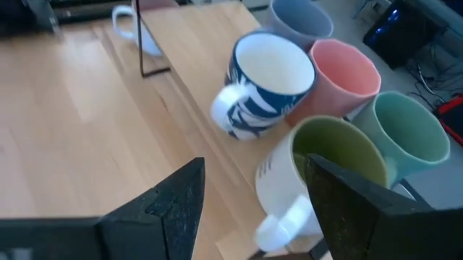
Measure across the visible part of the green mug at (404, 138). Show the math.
True span ≈ 8.3 cm
Opposite edges: (379, 93), (421, 169)
Span in pixels = √((421 - 379)² + (169 - 93)²) = 87 px
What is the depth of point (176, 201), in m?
0.07
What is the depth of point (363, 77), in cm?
27.2
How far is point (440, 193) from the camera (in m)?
1.70
